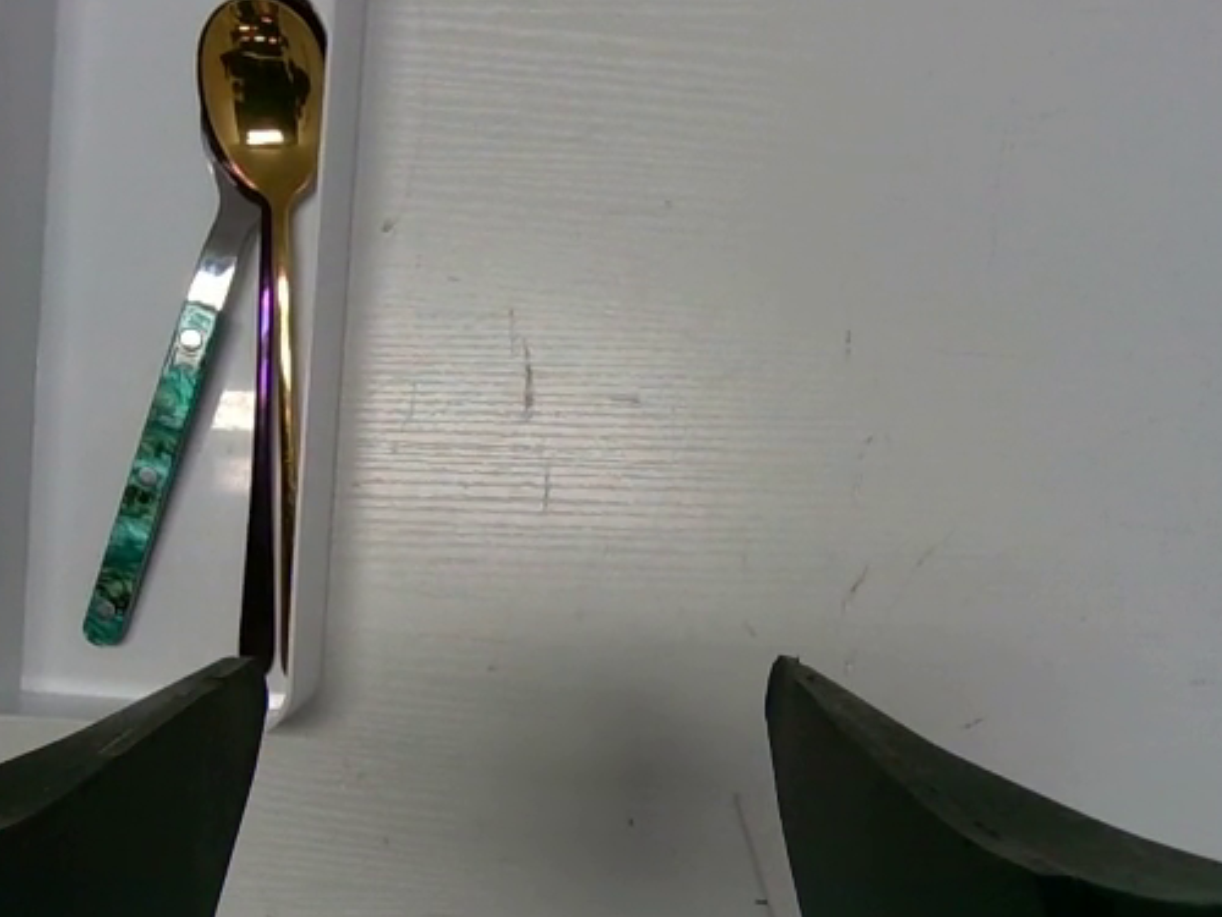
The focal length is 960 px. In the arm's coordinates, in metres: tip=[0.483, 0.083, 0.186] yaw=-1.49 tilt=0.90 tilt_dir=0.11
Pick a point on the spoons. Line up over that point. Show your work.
Spoons: at (255, 125)
Going straight down, the gripper lands at: (550, 633)
Error right in the image: about -0.091 m
Error up in the image: about 0.155 m
Image right, in the arm's axes = (cos(yaw), sin(yaw)) = (cos(-1.49), sin(-1.49)) = (0.081, -0.997)
Image up, in the arm's axes = (-sin(yaw), cos(yaw)) = (0.997, 0.081)
Move = error right * image right + error up * image up = -0.091 * (0.081, -0.997) + 0.155 * (0.997, 0.081) = (0.147, 0.103) m
Target = tip + move = (0.483, 0.083) + (0.147, 0.103) = (0.630, 0.186) m
Length of the move = sqrt(0.147^2 + 0.103^2) = 0.179 m
Lined up before the move (within 0.02 m)? 0.179 >= 0.02, so no
